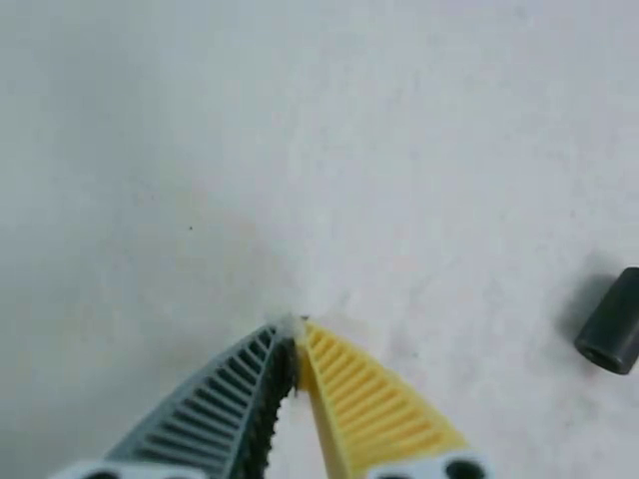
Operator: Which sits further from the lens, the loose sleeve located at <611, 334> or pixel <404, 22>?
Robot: Pixel <404, 22>
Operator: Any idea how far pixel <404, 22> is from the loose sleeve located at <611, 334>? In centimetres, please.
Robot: 14.4 centimetres
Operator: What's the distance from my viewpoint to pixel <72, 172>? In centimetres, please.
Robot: 17.1 centimetres
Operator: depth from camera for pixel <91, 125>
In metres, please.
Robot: 0.176 metres
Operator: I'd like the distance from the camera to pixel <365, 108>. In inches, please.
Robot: 7.1 inches
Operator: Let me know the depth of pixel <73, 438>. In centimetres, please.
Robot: 15.1 centimetres
